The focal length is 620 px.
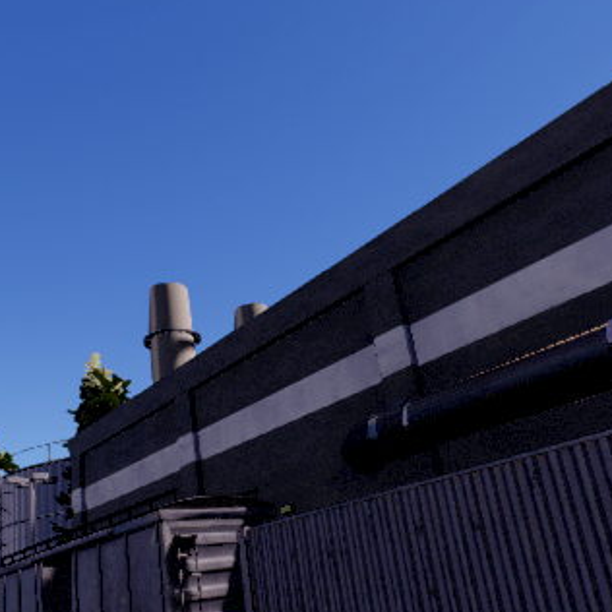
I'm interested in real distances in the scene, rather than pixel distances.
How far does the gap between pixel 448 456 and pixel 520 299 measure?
11.7ft

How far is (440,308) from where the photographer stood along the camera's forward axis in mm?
14250

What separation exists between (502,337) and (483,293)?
1.11 m

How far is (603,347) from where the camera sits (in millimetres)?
9996

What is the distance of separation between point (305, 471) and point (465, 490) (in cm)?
924

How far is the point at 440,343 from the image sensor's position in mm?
14041

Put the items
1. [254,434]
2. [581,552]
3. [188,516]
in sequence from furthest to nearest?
[254,434], [188,516], [581,552]

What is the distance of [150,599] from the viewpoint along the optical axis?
37.7 ft

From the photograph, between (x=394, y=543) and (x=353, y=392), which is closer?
(x=394, y=543)

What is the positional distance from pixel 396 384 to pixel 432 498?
663cm

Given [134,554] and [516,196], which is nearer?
[134,554]

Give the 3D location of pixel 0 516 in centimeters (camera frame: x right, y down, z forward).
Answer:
(-1801, 1244, 3411)

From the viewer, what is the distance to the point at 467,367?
1341 cm

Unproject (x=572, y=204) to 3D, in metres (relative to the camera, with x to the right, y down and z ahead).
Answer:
(5.05, -1.82, 12.58)

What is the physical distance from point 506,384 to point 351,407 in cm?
526

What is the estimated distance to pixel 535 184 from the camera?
13067mm

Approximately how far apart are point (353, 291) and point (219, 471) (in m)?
7.45

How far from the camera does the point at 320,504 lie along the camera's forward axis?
15.6 metres

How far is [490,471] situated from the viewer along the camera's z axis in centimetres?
738

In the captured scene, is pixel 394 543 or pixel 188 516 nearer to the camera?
pixel 394 543

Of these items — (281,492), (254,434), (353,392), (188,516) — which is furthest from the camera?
(254,434)

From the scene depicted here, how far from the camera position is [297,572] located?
928 cm

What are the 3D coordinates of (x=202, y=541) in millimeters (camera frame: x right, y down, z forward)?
(-2139, 4872, 12077)
